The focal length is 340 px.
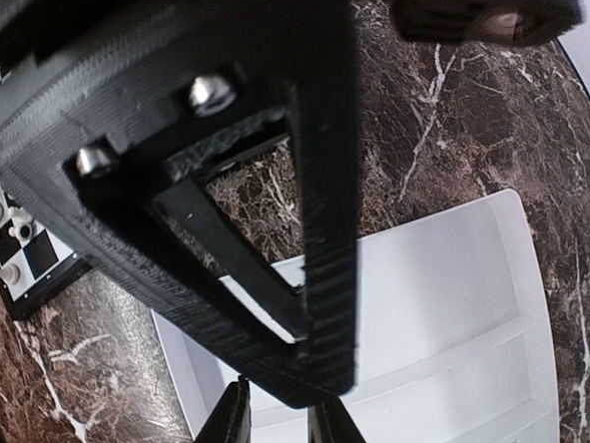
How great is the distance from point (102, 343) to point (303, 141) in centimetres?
25.9

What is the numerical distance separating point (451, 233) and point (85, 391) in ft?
1.04

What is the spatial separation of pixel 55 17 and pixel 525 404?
34.4cm

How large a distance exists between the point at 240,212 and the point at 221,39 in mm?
209

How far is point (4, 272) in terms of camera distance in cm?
20.3

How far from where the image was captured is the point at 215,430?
66mm

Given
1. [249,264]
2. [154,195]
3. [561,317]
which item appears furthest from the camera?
[561,317]

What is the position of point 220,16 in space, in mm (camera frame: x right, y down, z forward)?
(-9, -26, 37)

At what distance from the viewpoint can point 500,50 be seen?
27.3 cm

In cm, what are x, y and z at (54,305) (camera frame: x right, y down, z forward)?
(-19.9, 7.0, 23.1)

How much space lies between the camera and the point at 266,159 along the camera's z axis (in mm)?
251

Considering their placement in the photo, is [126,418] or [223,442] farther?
[126,418]

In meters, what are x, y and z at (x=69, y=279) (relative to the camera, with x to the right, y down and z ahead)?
(-0.174, 0.045, 0.224)

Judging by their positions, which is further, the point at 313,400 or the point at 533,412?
the point at 533,412

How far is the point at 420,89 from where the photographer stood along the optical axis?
0.862 feet

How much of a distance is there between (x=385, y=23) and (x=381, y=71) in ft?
0.19

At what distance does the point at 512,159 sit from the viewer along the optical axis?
25.6 cm

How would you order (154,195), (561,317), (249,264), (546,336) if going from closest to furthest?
1. (154,195)
2. (249,264)
3. (546,336)
4. (561,317)

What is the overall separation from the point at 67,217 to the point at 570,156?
378mm

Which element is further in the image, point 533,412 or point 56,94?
point 533,412

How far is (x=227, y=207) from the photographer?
0.804ft

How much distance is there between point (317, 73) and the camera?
0.138 ft

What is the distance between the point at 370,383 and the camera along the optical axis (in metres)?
0.23
